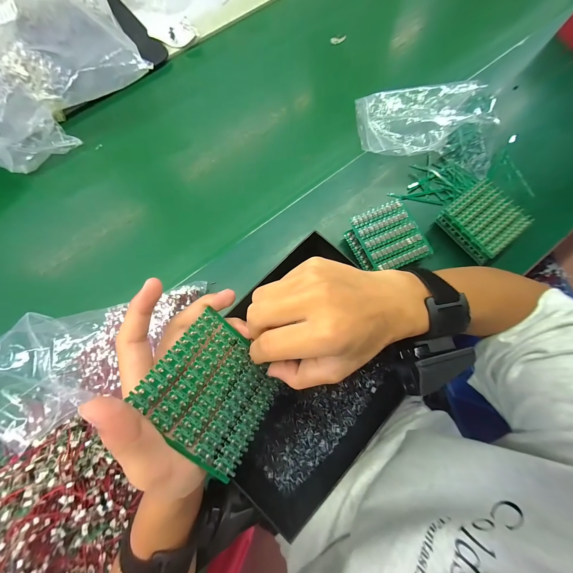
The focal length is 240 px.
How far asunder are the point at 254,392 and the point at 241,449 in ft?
0.125

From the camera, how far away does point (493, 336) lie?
0.258 m

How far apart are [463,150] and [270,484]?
53.7 centimetres

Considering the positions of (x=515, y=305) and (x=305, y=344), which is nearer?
(x=305, y=344)

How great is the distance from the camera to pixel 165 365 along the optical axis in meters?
0.158

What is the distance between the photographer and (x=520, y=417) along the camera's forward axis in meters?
0.217

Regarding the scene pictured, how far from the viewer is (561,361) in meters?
0.204

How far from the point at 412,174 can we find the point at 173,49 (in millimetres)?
513

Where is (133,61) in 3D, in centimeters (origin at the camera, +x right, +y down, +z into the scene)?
(-22.7, -33.4, 36.1)

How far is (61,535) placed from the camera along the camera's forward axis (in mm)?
255

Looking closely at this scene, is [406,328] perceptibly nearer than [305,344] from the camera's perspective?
No

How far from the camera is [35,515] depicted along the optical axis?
0.237m

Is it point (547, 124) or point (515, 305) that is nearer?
point (515, 305)

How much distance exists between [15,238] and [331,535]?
29.78 inches

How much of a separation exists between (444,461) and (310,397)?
0.158 meters

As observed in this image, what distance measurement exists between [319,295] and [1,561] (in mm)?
384

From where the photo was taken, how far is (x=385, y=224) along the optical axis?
1.087 feet

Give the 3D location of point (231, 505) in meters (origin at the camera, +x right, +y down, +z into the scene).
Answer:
(-0.049, 0.192, 0.214)

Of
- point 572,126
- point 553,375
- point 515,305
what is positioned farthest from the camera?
point 572,126

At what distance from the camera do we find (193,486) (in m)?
0.154

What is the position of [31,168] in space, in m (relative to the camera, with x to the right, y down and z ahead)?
(-0.426, -0.198, 0.407)

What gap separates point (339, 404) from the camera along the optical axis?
10.51 inches

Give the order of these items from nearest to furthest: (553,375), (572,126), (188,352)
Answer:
(188,352) → (553,375) → (572,126)
